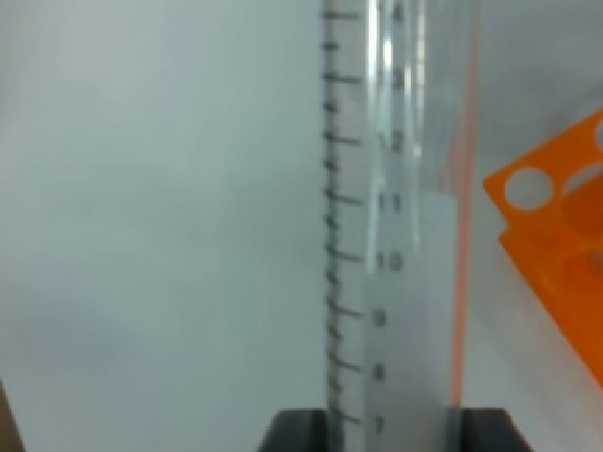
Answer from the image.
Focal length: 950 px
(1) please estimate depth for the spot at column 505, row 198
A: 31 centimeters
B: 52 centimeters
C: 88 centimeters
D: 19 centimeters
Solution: A: 31 centimeters
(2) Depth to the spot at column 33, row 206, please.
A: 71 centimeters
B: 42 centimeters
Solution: B: 42 centimeters
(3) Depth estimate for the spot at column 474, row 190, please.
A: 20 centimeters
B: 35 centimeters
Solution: B: 35 centimeters
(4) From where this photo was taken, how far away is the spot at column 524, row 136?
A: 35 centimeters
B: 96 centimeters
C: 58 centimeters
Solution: A: 35 centimeters
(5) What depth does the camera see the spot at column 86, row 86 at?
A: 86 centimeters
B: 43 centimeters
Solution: B: 43 centimeters
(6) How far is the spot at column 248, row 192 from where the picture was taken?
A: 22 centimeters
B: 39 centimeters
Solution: B: 39 centimeters
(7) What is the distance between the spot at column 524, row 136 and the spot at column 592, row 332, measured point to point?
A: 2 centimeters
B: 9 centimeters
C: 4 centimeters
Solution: B: 9 centimeters
